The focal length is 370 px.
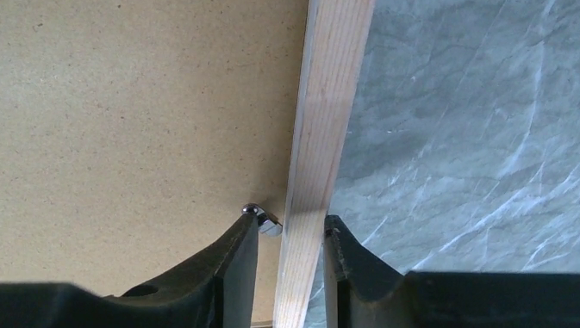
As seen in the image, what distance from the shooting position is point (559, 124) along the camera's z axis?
15.6 centimetres

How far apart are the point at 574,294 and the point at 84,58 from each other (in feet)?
0.410

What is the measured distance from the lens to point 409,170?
16.2 cm

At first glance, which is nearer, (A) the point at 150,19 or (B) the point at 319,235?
(A) the point at 150,19

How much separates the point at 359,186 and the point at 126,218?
0.098 metres

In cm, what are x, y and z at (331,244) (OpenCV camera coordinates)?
(1.2, 2.3, 10.8)

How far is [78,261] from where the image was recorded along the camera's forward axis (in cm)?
16.6

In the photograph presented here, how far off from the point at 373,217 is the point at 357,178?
0.093 feet

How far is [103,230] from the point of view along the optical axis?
0.156 m

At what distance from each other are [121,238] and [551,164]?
198 millimetres

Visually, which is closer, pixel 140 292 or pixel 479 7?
pixel 140 292

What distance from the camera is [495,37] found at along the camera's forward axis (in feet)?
0.416

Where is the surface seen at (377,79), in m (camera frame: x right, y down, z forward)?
(0.031, -0.030, 0.131)

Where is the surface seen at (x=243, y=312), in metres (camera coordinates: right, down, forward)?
(-0.013, 0.041, 0.102)

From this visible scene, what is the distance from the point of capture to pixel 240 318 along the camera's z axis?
0.098 meters

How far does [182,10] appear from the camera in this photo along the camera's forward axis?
10.7 cm

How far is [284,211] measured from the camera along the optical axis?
159 millimetres

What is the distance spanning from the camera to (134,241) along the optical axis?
6.36 inches

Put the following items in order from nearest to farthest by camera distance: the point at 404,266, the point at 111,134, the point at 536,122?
the point at 111,134, the point at 536,122, the point at 404,266

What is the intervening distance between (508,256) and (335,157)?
151 mm

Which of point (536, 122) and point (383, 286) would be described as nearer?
point (383, 286)

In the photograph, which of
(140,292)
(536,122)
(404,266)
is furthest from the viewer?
(404,266)

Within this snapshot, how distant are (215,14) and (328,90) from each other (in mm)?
41
